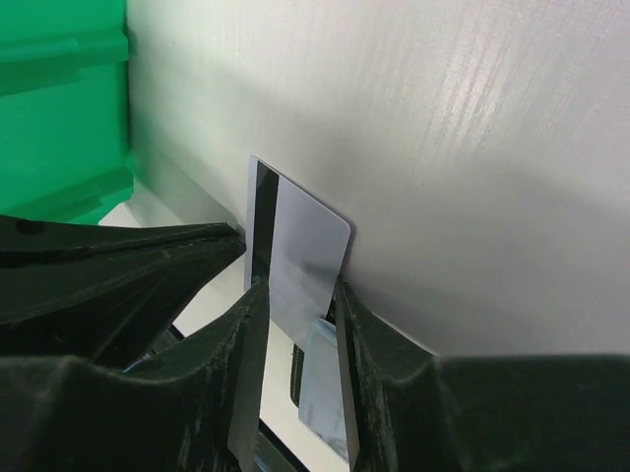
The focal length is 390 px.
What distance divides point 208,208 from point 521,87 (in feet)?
0.51

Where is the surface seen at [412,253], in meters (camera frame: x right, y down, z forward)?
(0.029, 0.005, 0.119)

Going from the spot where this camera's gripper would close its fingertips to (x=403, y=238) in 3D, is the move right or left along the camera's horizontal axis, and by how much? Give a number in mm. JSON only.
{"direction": "right", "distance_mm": 32}

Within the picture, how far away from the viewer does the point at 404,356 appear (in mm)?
76

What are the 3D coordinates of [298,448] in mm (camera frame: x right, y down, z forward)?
(-14, 152, 277)

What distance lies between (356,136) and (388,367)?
0.226 feet

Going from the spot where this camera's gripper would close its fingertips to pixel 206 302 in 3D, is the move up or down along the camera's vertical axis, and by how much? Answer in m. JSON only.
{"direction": "down", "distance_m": 0.025}

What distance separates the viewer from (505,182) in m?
0.09

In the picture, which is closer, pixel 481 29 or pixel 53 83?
pixel 481 29

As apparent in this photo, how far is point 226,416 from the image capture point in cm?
7.6

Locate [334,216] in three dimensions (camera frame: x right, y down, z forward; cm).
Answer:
(0.6, -0.7, 13.6)

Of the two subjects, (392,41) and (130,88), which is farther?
(130,88)

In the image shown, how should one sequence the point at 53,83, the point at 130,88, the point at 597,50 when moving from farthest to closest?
the point at 130,88 → the point at 53,83 → the point at 597,50

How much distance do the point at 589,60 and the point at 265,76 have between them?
0.09 metres

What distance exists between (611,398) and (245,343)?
76 mm

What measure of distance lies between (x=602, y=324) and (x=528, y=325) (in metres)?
0.02

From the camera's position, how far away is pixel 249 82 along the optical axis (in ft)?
0.44

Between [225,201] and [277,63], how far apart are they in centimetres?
7.8

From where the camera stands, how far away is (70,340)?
152 millimetres

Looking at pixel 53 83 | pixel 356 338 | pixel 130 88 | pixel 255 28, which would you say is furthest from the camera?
pixel 130 88

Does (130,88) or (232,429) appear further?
(130,88)

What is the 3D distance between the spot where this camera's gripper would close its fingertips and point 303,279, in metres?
0.02

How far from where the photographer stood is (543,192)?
85 mm

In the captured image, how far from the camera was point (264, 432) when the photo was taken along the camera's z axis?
0.32 m

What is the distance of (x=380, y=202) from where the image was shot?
0.12 metres

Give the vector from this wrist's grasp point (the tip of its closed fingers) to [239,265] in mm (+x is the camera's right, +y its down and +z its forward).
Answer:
(-35, -6, 54)

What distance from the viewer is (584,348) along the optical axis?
9.5 cm
